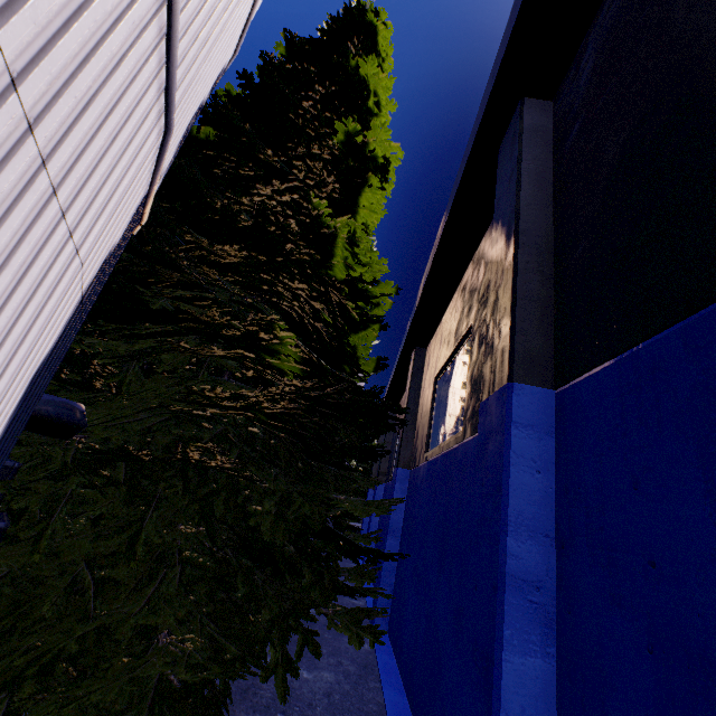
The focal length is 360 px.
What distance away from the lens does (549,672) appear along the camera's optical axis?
3.00 m

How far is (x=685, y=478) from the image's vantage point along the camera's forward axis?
2.18 meters

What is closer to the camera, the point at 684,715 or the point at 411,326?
the point at 684,715

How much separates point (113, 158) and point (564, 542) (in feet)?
14.8

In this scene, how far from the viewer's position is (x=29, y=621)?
355 cm

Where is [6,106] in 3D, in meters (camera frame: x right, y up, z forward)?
(-1.17, 0.84, 1.19)

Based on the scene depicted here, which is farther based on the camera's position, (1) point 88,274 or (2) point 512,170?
(2) point 512,170

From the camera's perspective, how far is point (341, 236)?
556 centimetres

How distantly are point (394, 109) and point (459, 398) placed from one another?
901 cm

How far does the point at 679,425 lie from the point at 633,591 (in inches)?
45.3

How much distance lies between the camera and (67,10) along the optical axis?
1295 millimetres

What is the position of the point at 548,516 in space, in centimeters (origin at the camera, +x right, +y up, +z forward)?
(184, -153, 346)

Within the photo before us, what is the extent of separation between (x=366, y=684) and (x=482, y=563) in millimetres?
6583

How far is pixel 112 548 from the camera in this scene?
14.5 ft

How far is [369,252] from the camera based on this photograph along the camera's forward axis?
24.5 feet

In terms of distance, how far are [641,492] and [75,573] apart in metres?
5.42

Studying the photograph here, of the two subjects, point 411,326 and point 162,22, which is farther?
point 411,326

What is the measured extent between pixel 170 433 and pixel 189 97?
12.7 feet

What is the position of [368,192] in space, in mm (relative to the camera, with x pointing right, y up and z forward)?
(202, 3138, 6809)

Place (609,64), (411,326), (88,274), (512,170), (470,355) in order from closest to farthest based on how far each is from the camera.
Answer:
(88,274) < (609,64) < (512,170) < (470,355) < (411,326)

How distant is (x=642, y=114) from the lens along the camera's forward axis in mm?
3322

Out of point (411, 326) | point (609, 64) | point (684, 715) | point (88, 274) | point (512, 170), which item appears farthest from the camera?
point (411, 326)

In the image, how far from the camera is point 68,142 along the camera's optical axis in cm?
162
